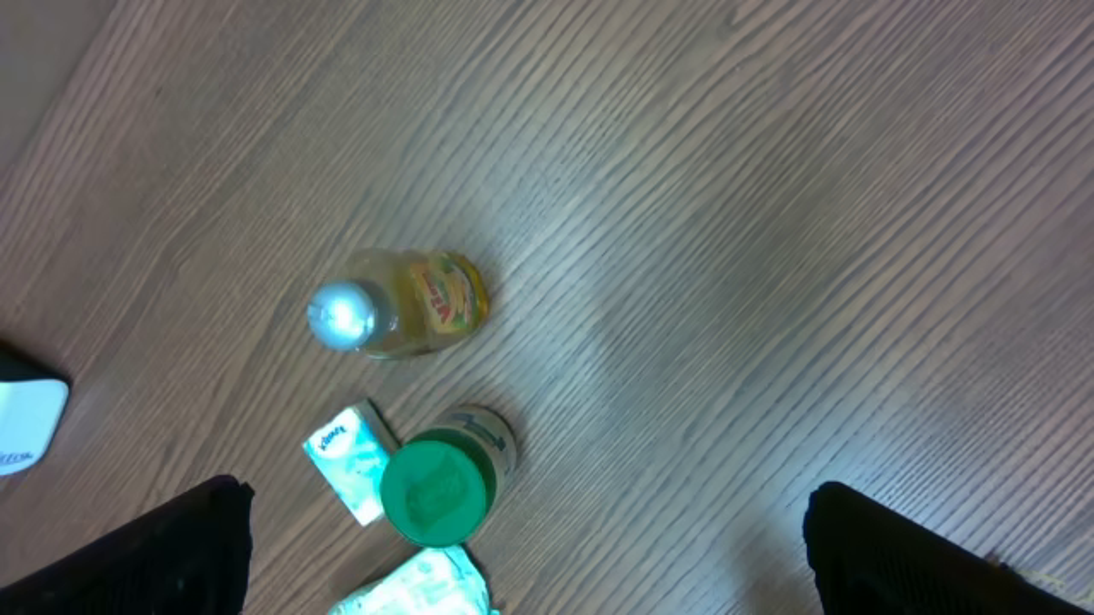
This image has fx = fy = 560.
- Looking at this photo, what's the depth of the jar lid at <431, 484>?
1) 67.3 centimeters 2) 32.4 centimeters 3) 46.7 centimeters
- 2
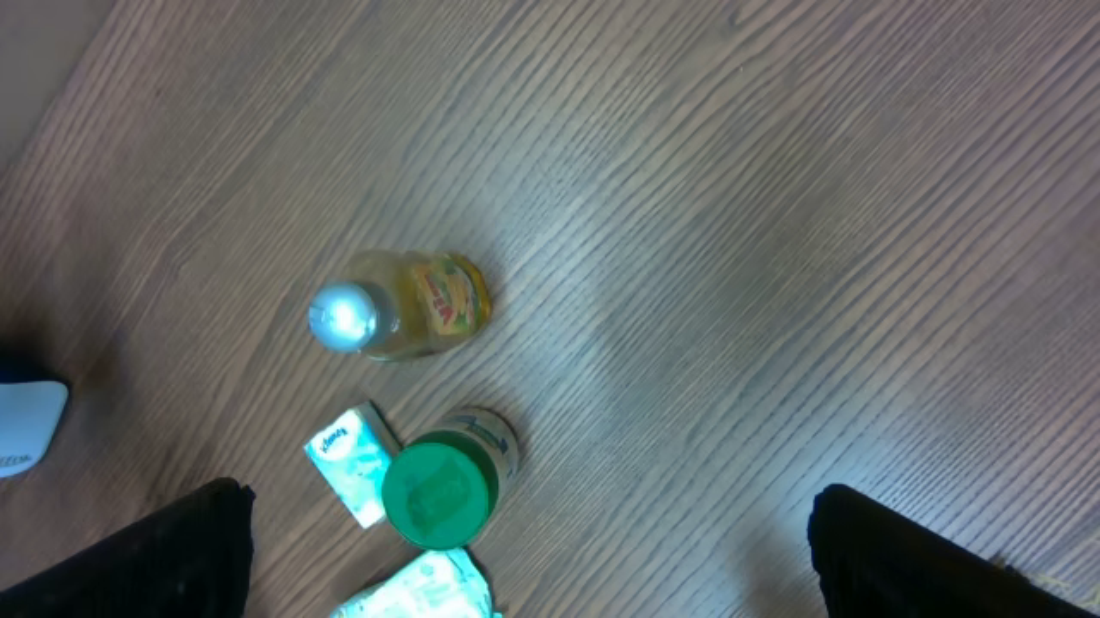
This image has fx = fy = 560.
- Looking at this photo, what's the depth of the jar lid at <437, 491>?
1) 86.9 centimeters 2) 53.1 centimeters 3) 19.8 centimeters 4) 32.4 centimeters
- 4
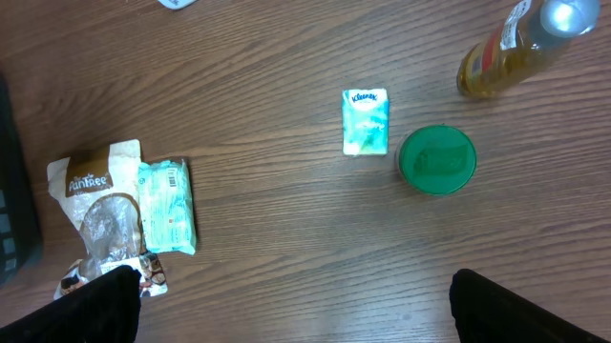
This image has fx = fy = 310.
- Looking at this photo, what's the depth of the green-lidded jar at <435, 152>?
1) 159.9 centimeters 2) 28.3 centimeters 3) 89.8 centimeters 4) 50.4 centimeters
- 2
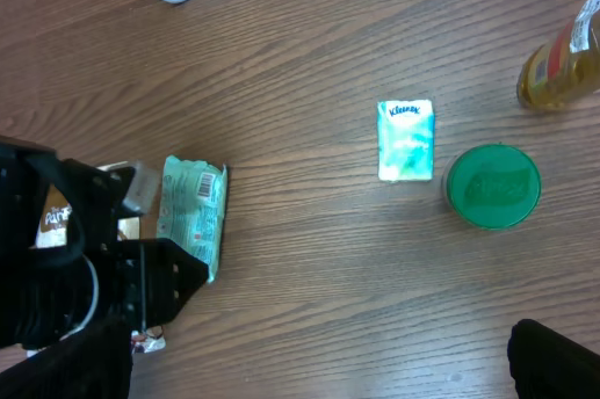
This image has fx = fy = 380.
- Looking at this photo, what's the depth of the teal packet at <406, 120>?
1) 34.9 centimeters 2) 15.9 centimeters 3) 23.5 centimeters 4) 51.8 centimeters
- 1
